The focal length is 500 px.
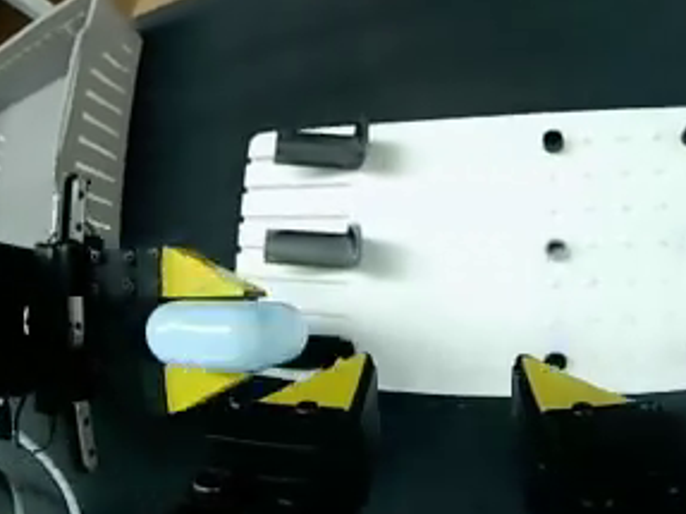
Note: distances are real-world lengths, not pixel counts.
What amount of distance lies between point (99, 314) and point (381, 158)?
0.608ft

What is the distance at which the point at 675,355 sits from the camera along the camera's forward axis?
21.9 centimetres

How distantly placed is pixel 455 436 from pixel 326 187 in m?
0.169

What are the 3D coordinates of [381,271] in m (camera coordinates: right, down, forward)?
(0.022, 0.008, 0.292)

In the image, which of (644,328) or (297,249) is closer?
(644,328)

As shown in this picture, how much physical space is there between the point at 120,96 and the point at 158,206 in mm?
114

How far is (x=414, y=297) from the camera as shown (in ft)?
0.926

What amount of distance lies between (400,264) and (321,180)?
0.075 metres

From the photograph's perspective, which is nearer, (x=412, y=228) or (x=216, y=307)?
(x=216, y=307)

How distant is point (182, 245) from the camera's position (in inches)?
14.50

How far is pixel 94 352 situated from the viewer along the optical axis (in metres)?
0.201

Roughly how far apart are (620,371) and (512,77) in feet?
0.606

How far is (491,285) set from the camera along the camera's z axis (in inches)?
10.44

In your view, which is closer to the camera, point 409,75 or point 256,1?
point 409,75

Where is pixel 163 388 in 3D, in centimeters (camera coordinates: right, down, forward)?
(-7.5, 5.6, 19.6)

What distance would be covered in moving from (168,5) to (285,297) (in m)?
0.315

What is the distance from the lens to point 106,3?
0.370 meters

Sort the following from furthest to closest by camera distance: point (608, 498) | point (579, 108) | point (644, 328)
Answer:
point (579, 108) > point (644, 328) > point (608, 498)

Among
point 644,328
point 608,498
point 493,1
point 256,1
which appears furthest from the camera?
point 256,1

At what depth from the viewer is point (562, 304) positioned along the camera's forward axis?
0.813 feet

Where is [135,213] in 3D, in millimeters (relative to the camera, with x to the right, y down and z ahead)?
(-175, -29, 397)

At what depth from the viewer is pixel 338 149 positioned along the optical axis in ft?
0.959

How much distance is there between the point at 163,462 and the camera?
0.357 metres
